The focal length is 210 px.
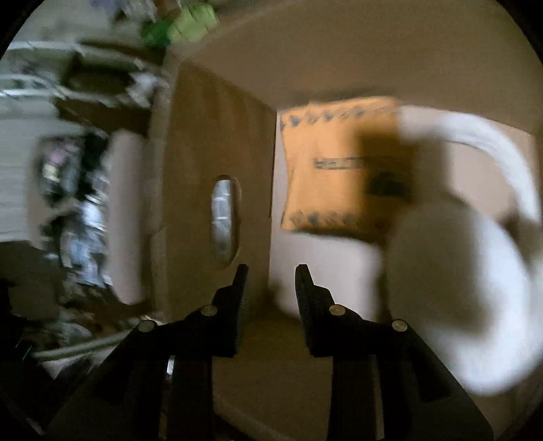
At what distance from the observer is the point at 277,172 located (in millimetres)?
266

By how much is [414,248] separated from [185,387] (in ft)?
0.714

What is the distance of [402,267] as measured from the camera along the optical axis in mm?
185

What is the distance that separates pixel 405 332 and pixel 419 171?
170 mm

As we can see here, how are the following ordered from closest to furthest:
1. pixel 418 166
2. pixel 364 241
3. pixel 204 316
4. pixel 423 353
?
1. pixel 423 353
2. pixel 204 316
3. pixel 418 166
4. pixel 364 241

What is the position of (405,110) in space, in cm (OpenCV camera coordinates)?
(13.9, -11.5, 16.2)

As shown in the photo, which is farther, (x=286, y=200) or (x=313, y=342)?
(x=286, y=200)

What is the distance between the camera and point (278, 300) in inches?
10.94

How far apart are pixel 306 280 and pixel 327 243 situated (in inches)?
5.34

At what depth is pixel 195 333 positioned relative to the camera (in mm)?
68

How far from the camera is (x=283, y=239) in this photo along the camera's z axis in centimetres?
26.7

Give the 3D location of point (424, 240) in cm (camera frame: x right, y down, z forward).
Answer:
(15.4, 1.8, 17.0)

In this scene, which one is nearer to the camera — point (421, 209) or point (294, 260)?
point (421, 209)

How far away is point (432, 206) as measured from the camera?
6.42 inches

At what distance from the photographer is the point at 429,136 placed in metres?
0.155

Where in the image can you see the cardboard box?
[217, 136]

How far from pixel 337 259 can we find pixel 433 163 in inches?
5.86

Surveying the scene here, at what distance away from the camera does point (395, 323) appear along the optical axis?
66 millimetres
